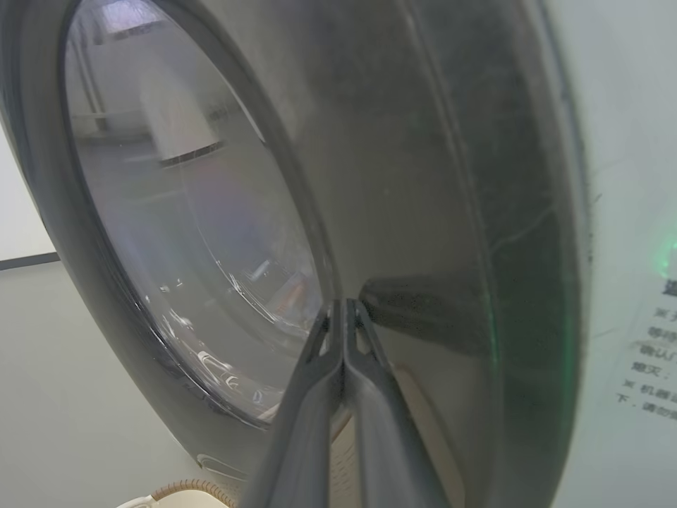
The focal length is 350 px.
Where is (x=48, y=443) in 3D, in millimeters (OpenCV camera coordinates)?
(-527, 344, 593)

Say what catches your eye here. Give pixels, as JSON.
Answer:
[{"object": "door", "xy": [444, 177]}]

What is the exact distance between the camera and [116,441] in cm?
59.2

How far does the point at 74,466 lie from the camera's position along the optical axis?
551mm

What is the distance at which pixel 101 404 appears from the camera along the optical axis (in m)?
0.67

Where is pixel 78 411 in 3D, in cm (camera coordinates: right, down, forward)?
(-51.8, 31.5, 66.0)

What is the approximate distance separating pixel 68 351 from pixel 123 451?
1.342 ft

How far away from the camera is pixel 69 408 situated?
0.67 meters

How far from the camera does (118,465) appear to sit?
1.807 feet

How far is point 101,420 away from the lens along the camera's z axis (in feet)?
2.08

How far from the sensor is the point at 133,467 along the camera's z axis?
546 mm

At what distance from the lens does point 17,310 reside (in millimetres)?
1033
